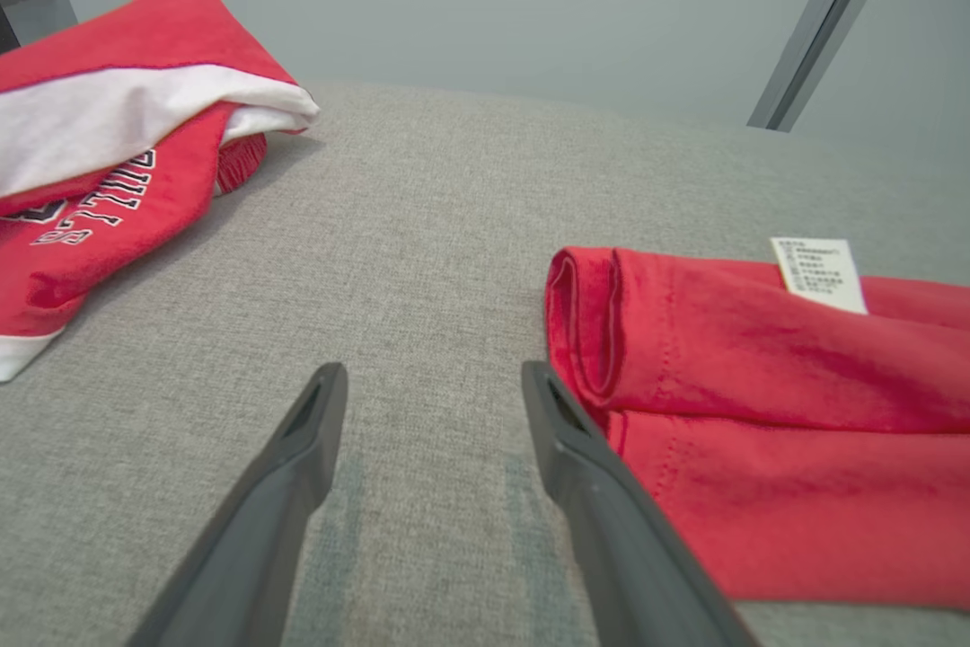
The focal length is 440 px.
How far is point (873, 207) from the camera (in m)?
0.23
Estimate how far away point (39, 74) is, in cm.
16.3
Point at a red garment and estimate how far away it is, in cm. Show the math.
Position in the image: (810, 423)
Edge pixels: (774, 598), (792, 296)
Size in the image = √((792 - 774)² + (598 - 296)²) = 303 px
Actual size ≈ 8.4 cm
Depth = focal length · actual size / size in the image = 440 · 8.4 / 303 = 12.2 cm
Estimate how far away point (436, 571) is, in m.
0.11
